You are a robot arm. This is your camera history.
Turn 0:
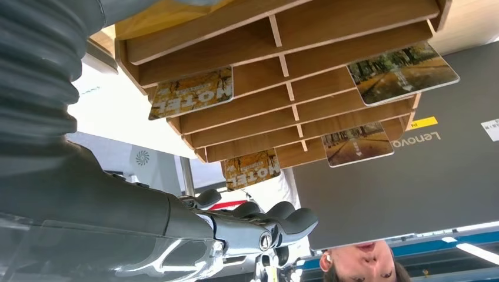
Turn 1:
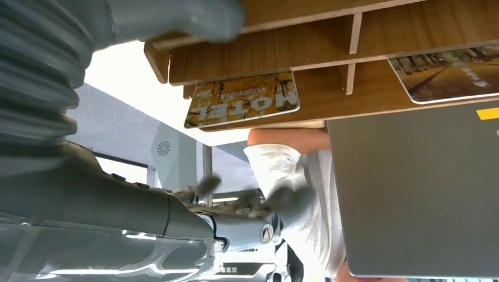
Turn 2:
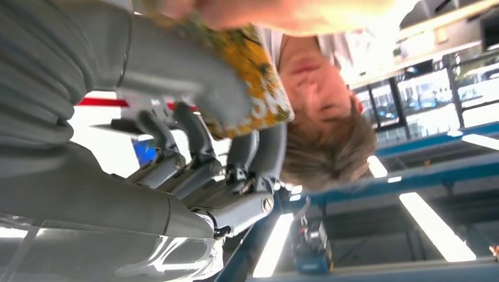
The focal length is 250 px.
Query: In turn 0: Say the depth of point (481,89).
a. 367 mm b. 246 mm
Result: a. 367 mm
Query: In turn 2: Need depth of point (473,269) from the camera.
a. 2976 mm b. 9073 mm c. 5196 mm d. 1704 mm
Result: d. 1704 mm
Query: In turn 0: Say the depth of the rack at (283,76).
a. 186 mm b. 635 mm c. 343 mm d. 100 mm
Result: a. 186 mm
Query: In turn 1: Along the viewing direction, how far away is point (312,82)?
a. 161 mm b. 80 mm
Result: a. 161 mm
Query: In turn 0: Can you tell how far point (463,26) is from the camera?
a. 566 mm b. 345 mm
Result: b. 345 mm
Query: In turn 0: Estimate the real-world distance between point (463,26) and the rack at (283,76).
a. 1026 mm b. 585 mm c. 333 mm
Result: c. 333 mm
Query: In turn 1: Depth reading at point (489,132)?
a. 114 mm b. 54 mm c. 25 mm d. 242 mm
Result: d. 242 mm
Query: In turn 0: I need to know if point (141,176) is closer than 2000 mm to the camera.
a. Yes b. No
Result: a. Yes
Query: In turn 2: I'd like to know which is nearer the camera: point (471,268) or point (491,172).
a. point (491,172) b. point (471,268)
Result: b. point (471,268)
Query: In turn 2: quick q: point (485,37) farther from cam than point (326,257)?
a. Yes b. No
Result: a. Yes
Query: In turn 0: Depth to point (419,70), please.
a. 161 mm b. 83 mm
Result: a. 161 mm
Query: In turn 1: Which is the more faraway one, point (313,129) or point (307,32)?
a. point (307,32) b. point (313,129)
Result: b. point (313,129)
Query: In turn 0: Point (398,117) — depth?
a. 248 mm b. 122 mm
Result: a. 248 mm
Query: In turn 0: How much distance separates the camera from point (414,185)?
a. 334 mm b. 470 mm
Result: a. 334 mm
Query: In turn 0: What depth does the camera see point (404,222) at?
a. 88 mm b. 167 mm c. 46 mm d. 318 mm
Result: d. 318 mm
